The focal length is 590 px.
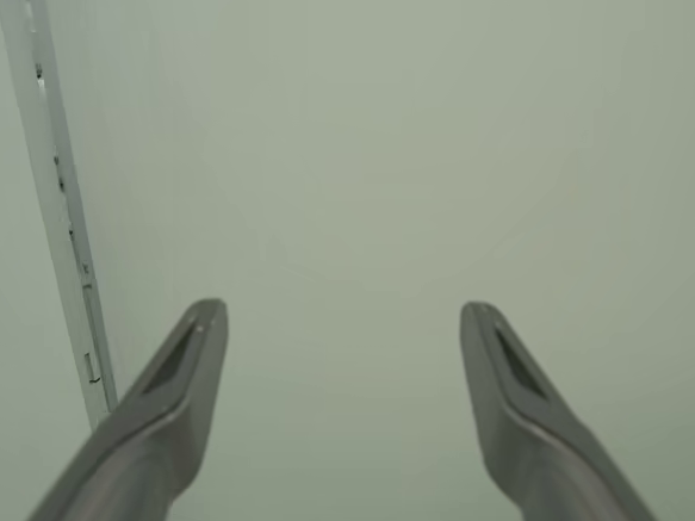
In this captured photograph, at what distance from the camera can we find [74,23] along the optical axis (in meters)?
0.707

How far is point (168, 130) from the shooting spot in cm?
71.2

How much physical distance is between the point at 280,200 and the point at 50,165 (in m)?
0.250

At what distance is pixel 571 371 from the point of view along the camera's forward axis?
64.0 centimetres

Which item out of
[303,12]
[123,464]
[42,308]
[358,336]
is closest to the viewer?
[123,464]

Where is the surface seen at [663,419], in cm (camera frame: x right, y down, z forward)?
(33.8, 17.0, 62.3)

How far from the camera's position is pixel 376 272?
2.232 feet

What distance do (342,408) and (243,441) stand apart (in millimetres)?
165

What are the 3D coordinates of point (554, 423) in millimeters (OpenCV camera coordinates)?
(27, 21, 76)

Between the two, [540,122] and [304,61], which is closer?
[540,122]

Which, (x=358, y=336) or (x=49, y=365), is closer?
(x=49, y=365)

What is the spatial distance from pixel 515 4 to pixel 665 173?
0.216 m

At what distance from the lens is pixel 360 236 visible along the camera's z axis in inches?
26.59

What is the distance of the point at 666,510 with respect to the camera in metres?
0.643

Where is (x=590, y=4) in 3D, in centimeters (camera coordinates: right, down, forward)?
(22.4, -23.7, 55.3)

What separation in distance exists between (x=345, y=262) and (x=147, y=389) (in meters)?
0.607

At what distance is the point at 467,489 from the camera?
0.712 meters

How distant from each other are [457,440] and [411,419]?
0.195ft

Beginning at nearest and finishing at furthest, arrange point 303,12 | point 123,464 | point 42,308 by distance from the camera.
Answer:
point 123,464
point 42,308
point 303,12

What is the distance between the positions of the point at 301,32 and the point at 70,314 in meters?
0.386

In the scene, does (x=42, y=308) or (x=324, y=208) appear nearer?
(x=42, y=308)

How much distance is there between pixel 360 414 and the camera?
73.3 centimetres

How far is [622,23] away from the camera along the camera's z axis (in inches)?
21.62
